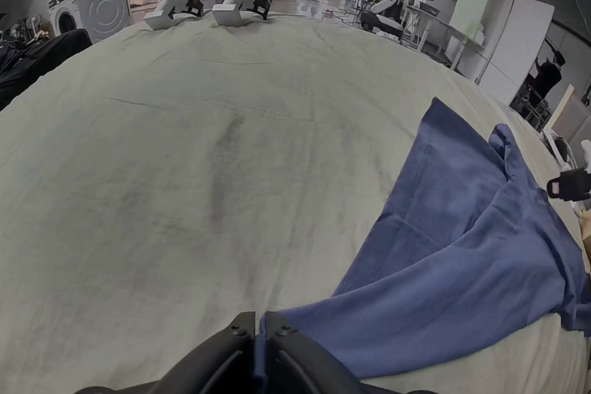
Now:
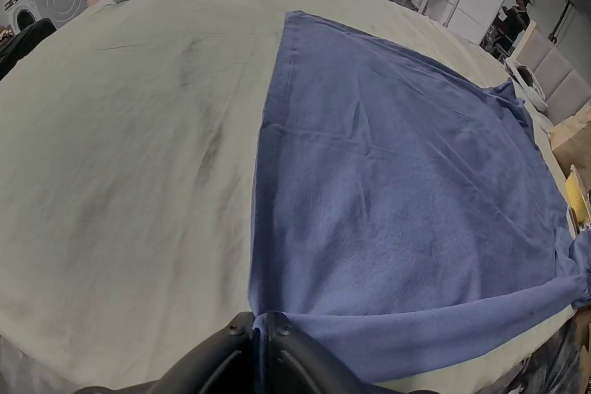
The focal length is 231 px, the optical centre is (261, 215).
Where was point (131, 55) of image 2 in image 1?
[150, 125]
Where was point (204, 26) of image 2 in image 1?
[248, 93]
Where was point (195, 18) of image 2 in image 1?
[237, 77]
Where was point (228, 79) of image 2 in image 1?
[280, 216]
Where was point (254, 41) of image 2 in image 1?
[314, 136]
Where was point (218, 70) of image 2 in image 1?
[265, 193]
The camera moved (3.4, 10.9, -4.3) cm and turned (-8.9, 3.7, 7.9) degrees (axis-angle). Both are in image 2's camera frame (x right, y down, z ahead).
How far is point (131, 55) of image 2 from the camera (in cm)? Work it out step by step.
In image 1: (150, 125)
Lens distortion: too large to triangulate
Estimated depth ~ 22.9 cm
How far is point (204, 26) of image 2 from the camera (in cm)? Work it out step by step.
In image 1: (248, 93)
Lens distortion: too large to triangulate
Estimated depth ~ 26.4 cm
